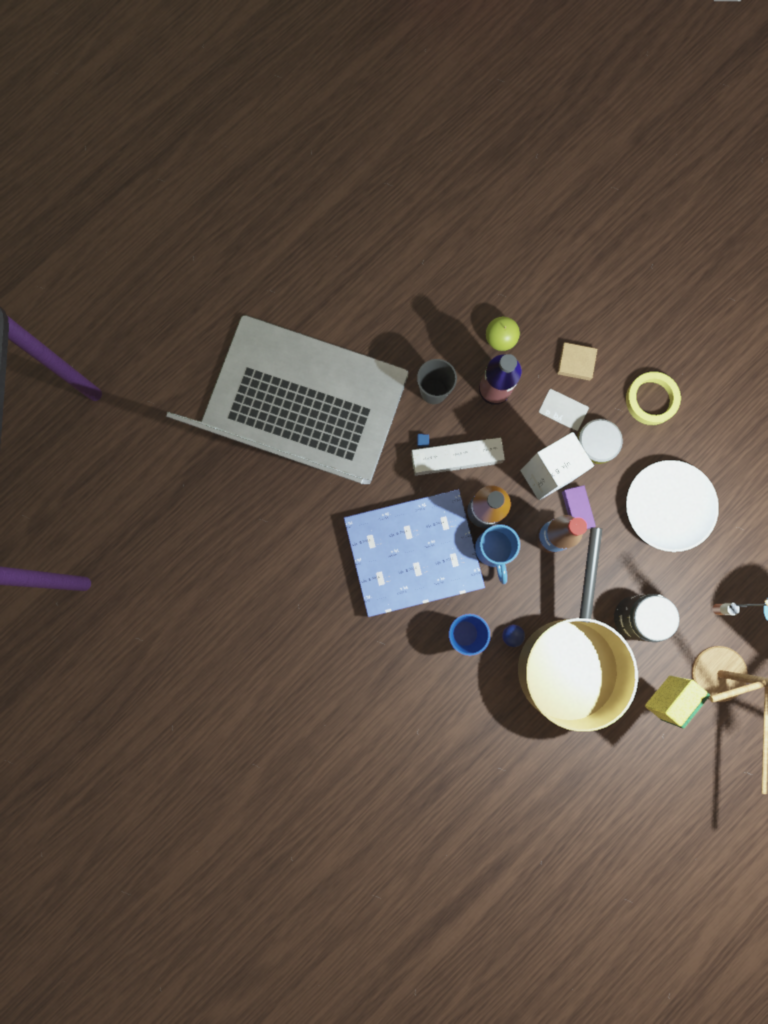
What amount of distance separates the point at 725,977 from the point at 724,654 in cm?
59.4

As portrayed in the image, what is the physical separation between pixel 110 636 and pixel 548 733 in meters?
0.867

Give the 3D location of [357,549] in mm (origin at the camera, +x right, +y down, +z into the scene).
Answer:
(-51, 73, 1621)

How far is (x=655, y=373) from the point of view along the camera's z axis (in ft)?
5.476

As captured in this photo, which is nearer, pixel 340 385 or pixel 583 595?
pixel 583 595

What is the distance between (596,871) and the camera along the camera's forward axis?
157.8 cm

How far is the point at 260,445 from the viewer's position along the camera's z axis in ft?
4.727

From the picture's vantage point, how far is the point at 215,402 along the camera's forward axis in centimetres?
167.0

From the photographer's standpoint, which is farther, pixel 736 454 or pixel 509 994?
pixel 736 454

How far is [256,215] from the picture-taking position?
5.676 ft

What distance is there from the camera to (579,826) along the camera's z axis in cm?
158.8

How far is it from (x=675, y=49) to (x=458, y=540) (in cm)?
115.2

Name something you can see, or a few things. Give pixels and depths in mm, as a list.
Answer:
- block (578, 504): 1633 mm

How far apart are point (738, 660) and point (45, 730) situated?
1.338 meters

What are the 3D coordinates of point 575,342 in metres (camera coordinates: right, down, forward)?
(0.389, -0.344, 1.701)

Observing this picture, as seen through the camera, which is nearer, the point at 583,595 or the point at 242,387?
the point at 583,595

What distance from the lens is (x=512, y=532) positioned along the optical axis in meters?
1.573

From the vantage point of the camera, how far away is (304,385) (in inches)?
65.95
